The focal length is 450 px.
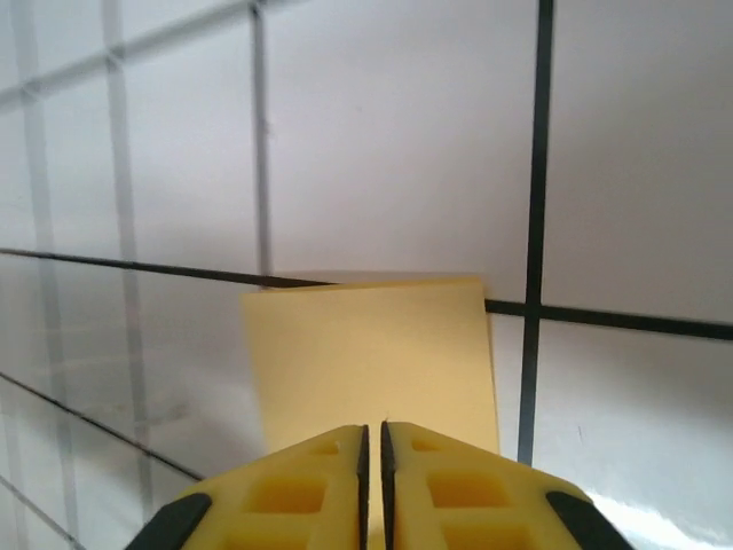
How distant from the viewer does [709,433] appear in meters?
0.100

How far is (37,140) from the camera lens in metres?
0.274

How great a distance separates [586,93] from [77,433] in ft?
1.098

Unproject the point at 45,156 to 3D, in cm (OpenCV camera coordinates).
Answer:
(-19.4, -7.4, 27.0)

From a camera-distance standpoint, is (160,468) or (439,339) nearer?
(439,339)

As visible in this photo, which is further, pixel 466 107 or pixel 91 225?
pixel 91 225

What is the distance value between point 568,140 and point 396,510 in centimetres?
9.2

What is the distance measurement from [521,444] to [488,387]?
0.057ft

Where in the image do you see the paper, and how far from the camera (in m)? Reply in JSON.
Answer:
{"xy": [367, 355], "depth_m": 0.151}

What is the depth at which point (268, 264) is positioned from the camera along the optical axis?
17.2 cm

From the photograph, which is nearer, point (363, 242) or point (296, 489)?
point (296, 489)

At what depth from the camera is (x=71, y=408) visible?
0.292m

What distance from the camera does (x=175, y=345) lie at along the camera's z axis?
0.214 m

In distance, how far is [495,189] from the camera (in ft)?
0.394

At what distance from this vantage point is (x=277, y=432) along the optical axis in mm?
180

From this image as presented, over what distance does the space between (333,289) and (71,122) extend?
0.199 meters

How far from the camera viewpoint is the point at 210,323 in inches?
7.76

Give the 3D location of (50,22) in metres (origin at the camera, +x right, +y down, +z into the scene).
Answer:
(-0.173, -0.141, 0.246)
